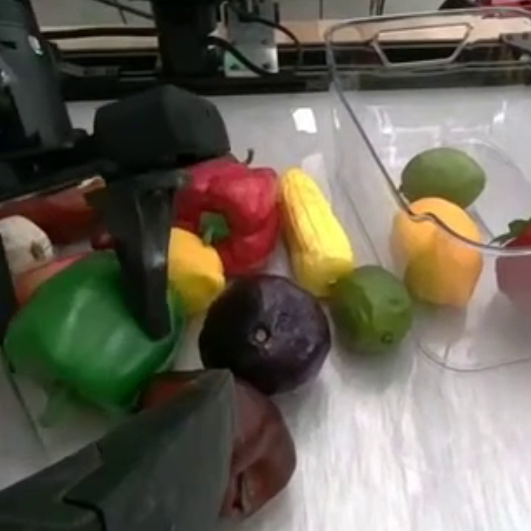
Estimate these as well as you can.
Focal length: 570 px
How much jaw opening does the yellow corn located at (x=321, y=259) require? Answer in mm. 35 mm.
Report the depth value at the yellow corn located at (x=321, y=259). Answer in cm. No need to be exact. 35 cm.
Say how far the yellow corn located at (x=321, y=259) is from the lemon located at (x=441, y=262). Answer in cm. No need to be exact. 7 cm.
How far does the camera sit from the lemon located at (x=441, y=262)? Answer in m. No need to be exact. 0.34 m.
